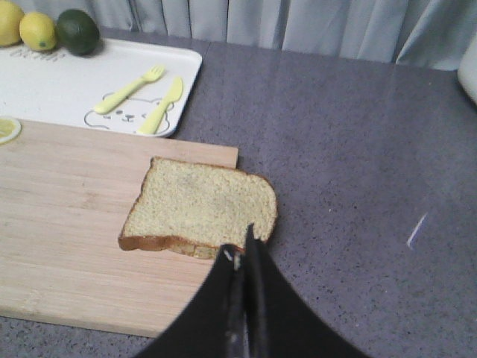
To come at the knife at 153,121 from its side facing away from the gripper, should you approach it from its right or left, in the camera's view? left
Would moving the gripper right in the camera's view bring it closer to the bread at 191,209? no
